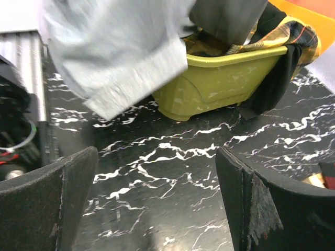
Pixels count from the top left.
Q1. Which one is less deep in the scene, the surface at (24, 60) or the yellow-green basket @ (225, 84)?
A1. yellow-green basket @ (225, 84)

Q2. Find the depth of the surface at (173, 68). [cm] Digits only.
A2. 26.3

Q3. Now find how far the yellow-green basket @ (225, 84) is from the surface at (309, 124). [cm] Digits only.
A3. 27.6

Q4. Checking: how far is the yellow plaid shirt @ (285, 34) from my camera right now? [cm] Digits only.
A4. 31.9

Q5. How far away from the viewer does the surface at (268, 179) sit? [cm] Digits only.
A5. 8.4

